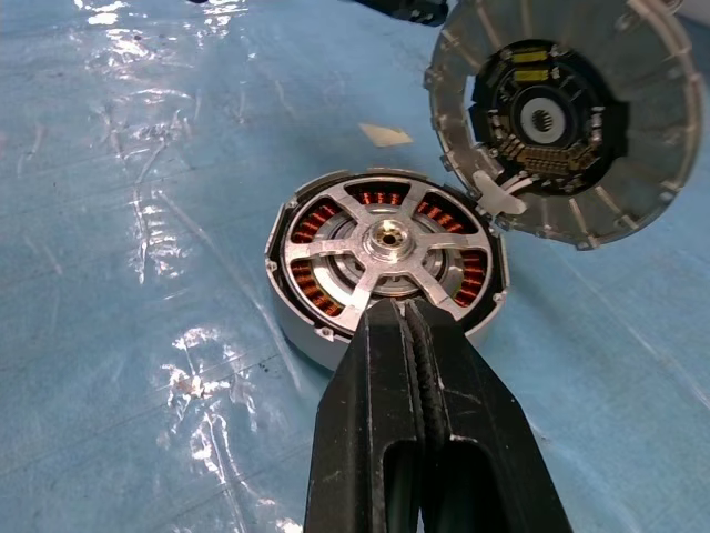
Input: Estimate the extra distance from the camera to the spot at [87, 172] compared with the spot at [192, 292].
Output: 5.2 centimeters
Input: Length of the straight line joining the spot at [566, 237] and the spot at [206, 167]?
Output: 19.5 centimeters
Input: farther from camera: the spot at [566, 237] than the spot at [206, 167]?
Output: no
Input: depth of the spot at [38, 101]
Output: 29.2 centimeters
